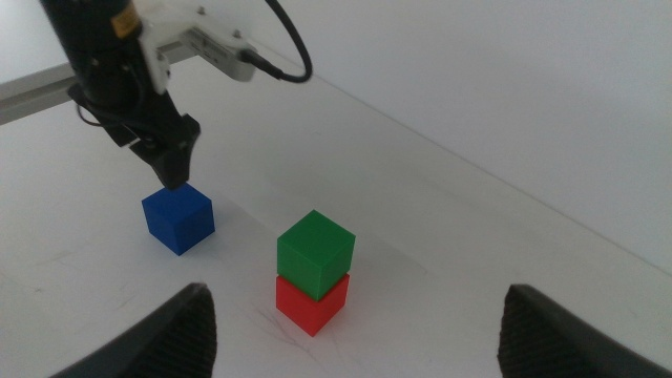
- How far should the end effector advance along its axis to be level with the green cube at (315, 252)?
- Roughly 26.1 cm
- left or right of the jaws: the red cube at (311, 300)
- Left
- How much left-right adjustment before the fingers are lined up with the green cube at (315, 252)?
- 2.5 cm to the left
- How far should the end effector advance along its axis to be level with the red cube at (311, 300)?
- Roughly 27.4 cm
